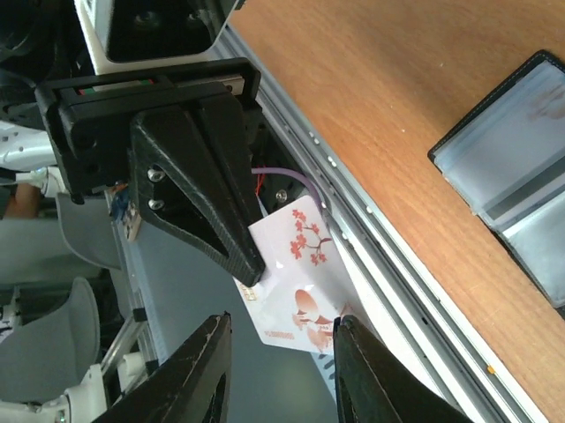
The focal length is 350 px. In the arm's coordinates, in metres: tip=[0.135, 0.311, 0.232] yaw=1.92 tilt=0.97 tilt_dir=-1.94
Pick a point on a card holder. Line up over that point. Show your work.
Card holder: at (500, 156)
Going straight down, the gripper lands at: (333, 321)
Offset right in the image: about 0.002 m
Offset up in the image: about 0.089 m
Image right, in the arm's axes = (cos(yaw), sin(yaw)) = (cos(1.92), sin(1.92)) = (-0.342, 0.940)
Image up, in the arm's axes = (-sin(yaw), cos(yaw)) = (-0.940, -0.342)
Move = offset right * image right + offset up * image up = 0.002 * (-0.342, 0.940) + 0.089 * (-0.940, -0.342) = (-0.084, -0.029) m
New position = tip + move = (0.135, 0.311) + (-0.084, -0.029) = (0.051, 0.282) m
Distance to move = sqrt((-0.084)^2 + (-0.029)^2) = 0.089 m
Lined up already (within 0.02 m)? 0.089 >= 0.02, so no
